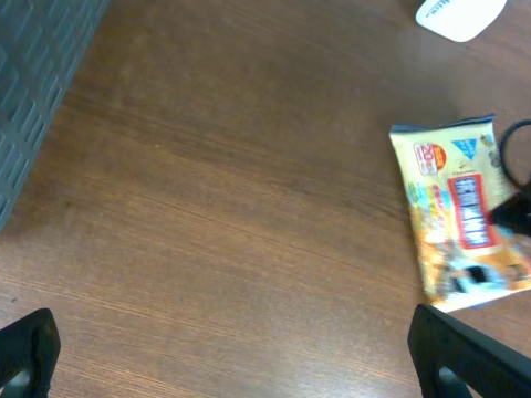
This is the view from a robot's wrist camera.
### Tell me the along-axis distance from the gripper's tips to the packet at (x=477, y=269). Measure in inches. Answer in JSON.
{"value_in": 10.0}

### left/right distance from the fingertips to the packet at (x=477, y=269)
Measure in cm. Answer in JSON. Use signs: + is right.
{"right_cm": 27.1}

